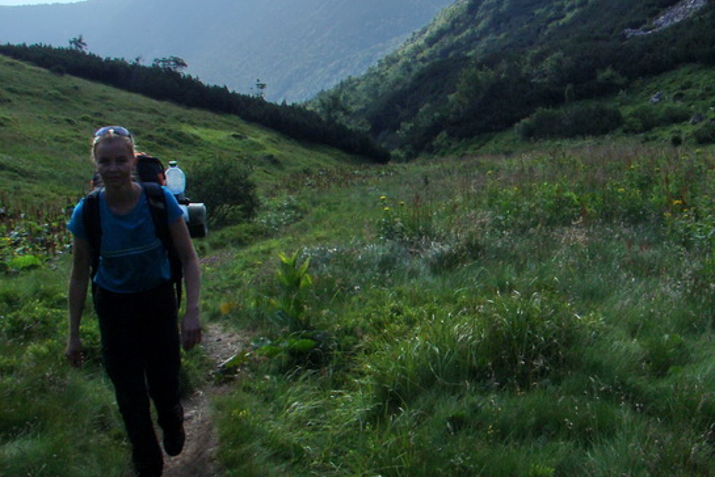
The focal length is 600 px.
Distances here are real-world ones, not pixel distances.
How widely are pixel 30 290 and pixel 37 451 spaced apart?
3805 mm

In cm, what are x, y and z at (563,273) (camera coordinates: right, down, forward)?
(206, 35, 573)

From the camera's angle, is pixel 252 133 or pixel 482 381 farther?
pixel 252 133

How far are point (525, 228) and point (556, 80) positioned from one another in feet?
184

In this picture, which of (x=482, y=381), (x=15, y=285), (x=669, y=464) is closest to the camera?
(x=669, y=464)

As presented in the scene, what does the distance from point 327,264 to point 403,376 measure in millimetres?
3471

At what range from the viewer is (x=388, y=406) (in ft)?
12.1

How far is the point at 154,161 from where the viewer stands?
4077 millimetres

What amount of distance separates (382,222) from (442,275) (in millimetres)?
2666

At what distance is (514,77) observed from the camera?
63610mm

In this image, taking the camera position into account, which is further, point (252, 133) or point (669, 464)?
point (252, 133)

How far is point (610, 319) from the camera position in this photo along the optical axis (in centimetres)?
457

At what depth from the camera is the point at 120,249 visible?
3.46 metres

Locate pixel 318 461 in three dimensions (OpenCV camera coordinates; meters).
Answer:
(-0.20, 1.23, 3.36)

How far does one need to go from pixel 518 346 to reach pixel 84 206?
281 centimetres

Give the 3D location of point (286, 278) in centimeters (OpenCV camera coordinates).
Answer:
(-60, 35, 545)

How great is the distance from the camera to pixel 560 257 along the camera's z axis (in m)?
6.21

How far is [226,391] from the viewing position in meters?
4.79

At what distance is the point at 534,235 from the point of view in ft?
23.6

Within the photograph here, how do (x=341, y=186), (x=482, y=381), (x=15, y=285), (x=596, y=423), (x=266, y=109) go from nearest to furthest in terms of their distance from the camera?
(x=596, y=423), (x=482, y=381), (x=15, y=285), (x=341, y=186), (x=266, y=109)

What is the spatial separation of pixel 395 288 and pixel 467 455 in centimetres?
287

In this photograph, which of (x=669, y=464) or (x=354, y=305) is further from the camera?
(x=354, y=305)

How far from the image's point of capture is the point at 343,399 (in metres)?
3.96
